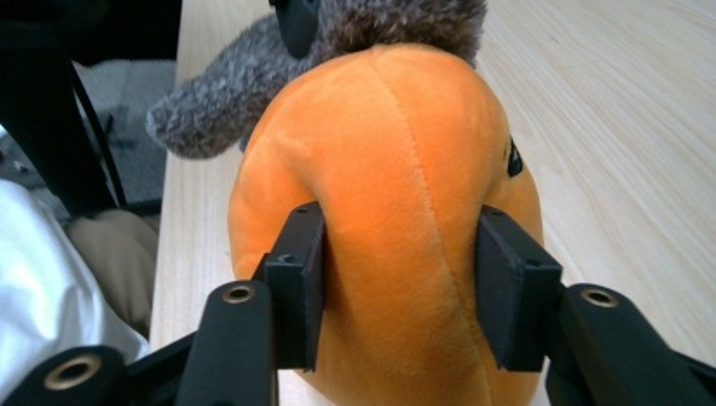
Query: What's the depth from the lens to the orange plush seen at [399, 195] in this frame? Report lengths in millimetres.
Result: 82 mm
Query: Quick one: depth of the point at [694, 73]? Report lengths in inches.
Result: 12.2 in
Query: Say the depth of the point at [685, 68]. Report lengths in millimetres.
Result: 315 mm
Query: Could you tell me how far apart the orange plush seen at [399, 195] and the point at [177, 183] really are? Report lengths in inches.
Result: 8.5 in
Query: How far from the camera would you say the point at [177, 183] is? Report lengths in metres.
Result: 0.253 m
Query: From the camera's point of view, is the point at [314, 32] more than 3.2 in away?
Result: yep
